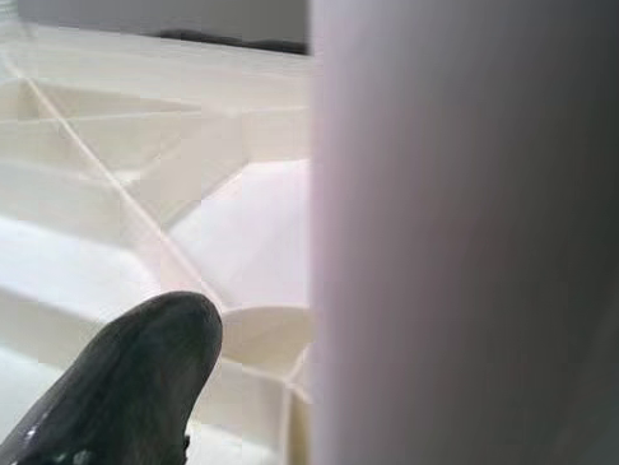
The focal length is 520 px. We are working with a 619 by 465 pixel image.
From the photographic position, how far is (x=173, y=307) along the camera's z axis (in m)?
0.091

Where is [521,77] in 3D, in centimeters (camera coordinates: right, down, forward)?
(2.6, -1.9, 6.2)

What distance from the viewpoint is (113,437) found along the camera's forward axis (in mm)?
61

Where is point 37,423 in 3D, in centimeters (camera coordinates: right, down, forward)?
(-3.3, 2.3, 6.3)

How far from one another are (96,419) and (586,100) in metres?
0.067

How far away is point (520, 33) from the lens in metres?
0.062

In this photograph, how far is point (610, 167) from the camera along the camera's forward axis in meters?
0.057

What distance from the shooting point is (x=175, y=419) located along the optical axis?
73mm

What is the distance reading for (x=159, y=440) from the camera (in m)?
0.068

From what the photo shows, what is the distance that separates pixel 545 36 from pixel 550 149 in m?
0.013

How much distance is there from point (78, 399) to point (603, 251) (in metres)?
0.065

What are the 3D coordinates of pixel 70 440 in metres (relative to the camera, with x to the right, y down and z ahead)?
(-0.027, 0.024, 0.058)

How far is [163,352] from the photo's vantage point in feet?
0.247

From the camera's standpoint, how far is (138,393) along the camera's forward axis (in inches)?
2.64

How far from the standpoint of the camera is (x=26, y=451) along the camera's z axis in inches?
2.28
